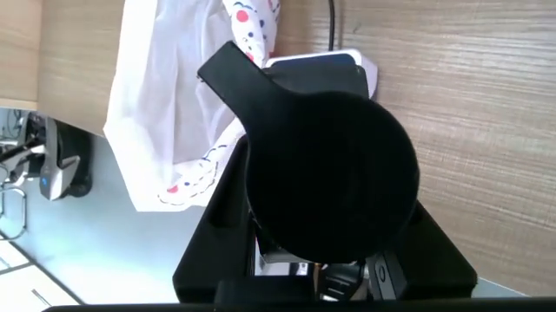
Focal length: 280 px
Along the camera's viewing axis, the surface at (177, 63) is 41.8 centimeters out.
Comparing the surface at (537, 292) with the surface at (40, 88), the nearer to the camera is the surface at (537, 292).
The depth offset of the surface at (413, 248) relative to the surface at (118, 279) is -172.6 centimeters.
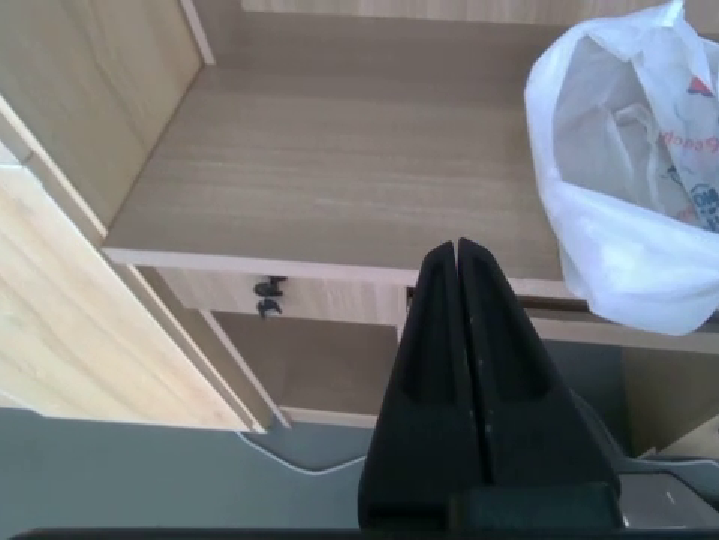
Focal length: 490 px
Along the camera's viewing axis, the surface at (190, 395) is 91.2 centimeters out.
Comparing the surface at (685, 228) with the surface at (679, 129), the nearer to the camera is the surface at (685, 228).
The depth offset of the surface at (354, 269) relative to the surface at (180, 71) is -16.8 centimeters.
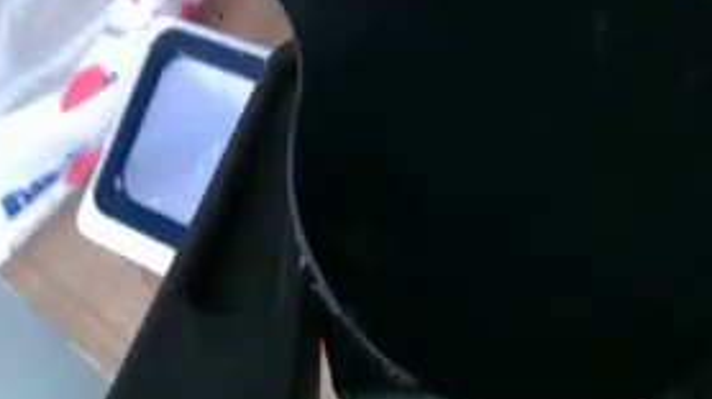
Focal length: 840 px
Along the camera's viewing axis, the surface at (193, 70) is 36.4 centimeters out.
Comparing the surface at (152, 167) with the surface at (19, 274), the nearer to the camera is the surface at (152, 167).
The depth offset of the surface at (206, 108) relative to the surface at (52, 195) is -6.7 centimeters.
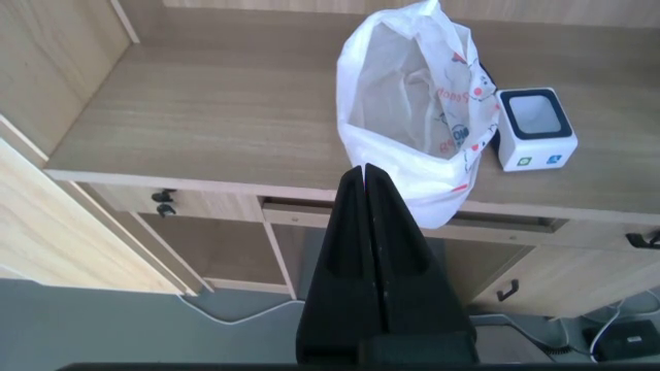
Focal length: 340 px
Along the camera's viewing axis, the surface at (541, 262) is 66.9 centimeters out.
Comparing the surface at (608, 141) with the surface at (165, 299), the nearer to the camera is the surface at (608, 141).
